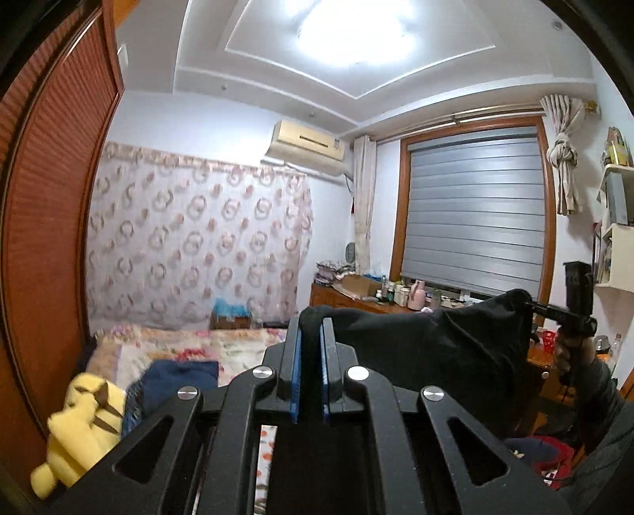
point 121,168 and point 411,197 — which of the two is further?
point 411,197

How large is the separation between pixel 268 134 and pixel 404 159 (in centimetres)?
135.4

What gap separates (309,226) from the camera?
246.6 centimetres

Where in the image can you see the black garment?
(436, 349)

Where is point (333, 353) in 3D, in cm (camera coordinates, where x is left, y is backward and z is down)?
(-0.8, -8.6, 3.2)

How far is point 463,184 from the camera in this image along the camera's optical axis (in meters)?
1.685

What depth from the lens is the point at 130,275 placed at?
164.0 centimetres

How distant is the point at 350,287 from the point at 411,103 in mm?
1789

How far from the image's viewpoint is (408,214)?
2162 millimetres

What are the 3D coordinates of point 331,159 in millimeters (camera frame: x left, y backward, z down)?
(-206, -2322, -1100)

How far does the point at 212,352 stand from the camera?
3.846 feet

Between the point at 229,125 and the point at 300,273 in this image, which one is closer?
the point at 229,125

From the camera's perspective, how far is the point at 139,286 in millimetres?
1692

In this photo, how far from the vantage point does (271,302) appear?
7.645 ft

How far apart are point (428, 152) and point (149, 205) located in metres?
2.532

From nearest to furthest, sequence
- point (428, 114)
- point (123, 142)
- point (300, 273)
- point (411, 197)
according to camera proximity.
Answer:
1. point (123, 142)
2. point (428, 114)
3. point (411, 197)
4. point (300, 273)

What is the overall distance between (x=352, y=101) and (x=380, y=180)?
2.859ft

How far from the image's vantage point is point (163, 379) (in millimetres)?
352
